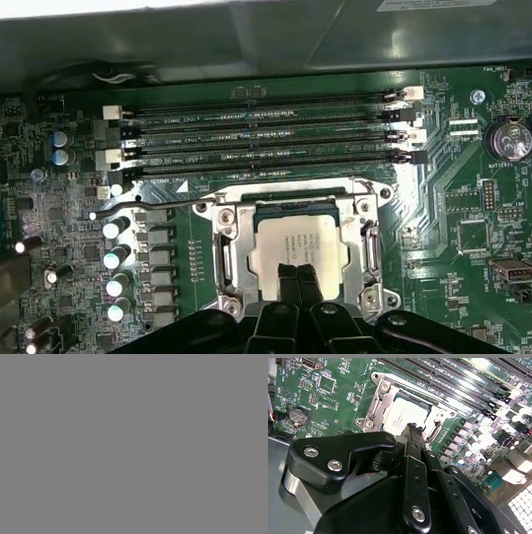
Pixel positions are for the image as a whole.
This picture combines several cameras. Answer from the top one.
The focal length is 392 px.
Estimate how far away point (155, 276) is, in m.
0.192
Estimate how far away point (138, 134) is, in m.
0.196
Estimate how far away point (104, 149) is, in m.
0.198
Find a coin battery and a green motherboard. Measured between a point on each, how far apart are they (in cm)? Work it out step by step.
Coin battery: at (510, 140), depth ~ 19.7 cm
Green motherboard: at (451, 181), depth ~ 20.2 cm
Difference in the image plane ~ 3.5 cm
Depth difference = 20.2 - 19.7 = 0.5 cm
Distance = sqrt(difference in the image plane**2 + depth difference**2) = sqrt(3.5**2 + 0.5**2) = 3.5 cm
